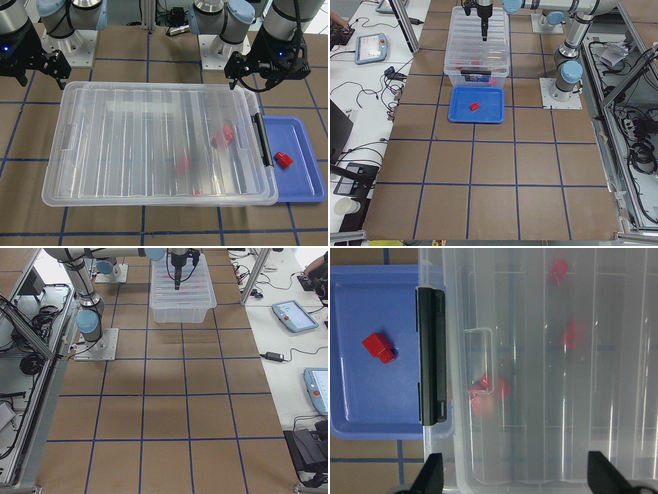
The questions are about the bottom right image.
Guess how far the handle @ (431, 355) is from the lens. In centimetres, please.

about 30.2 cm

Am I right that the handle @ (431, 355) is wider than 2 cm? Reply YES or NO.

YES

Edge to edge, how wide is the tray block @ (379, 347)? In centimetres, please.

about 4.1 cm

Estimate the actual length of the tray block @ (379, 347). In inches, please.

about 2.3 in

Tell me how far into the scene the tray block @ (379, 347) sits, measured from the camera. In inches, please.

about 17.5 in

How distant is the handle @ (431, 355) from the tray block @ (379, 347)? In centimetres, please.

about 19.8 cm

